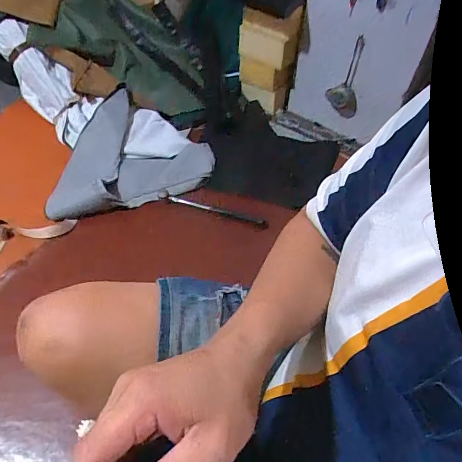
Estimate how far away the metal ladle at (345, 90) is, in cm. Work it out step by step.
Edges: (358, 36), (348, 119)
Physical size across the line of sight ≈ 21.6 cm
Apparent size = √((358 − 348)² + (119 − 36)²) = 84 px
Focal length ≈ 430 px
Depth = focal length × physical size / apparent size = 430 × 21.6 / 84 = 110.6 cm
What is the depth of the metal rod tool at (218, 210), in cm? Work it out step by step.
Edges: (161, 194), (267, 224)
Physical size across the line of sight ≈ 27.8 cm
Apparent size = √((267 − 161)² + (224 − 194)²) = 110 px
Depth = focal length × physical size / apparent size = 430 × 27.8 / 110 = 108.7 cm
